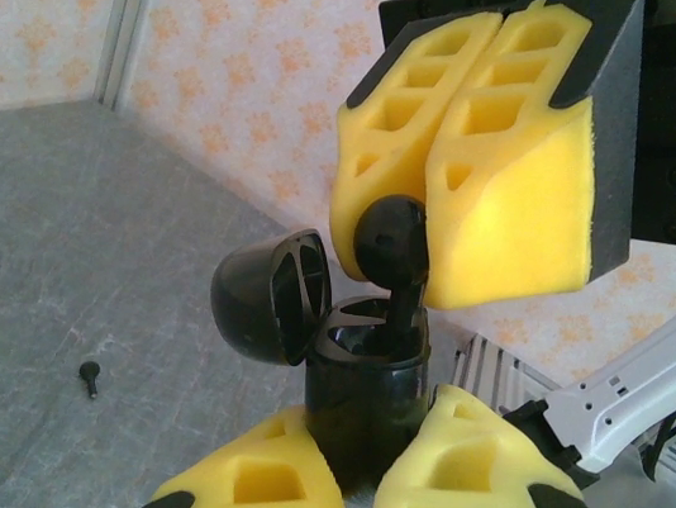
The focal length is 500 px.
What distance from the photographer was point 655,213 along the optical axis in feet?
0.41

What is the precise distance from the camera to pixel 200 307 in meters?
0.57

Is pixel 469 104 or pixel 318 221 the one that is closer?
pixel 469 104

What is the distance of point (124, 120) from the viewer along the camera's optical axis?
80.5 cm

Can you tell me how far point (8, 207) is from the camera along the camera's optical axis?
0.55 meters

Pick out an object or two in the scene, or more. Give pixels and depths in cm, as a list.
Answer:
- black charging case [369,381]: 7.3 cm
- black earbud [391,240]: 7.9 cm

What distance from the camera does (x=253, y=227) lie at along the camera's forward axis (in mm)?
739

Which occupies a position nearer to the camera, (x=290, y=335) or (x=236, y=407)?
(x=290, y=335)

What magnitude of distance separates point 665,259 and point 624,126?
2.227 feet

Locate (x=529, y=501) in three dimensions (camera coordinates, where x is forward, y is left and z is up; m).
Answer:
(0.058, -0.023, -0.029)

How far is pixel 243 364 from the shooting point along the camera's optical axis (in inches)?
20.98

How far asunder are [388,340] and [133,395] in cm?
42.6

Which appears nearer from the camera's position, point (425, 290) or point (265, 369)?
point (425, 290)

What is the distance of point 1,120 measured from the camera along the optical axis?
2.185ft

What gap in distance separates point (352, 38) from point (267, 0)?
13.8 centimetres

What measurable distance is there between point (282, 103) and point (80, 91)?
0.34 metres

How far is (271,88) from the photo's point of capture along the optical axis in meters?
0.76

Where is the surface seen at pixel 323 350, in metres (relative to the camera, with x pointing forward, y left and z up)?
(0.078, 0.002, -0.015)
